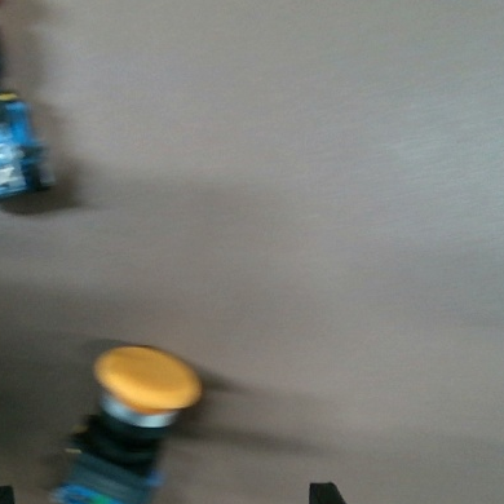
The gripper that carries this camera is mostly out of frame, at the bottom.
Shift the hand to face the orange-yellow cap at x=147, y=378: how much over and up or down? A rough figure will do.

7 mm left and 31 mm up, roughly.

What is the forward (approach-axis) distance from the jaw tips to the orange-yellow cap at x=147, y=378? A rough figure will do.

32 mm.

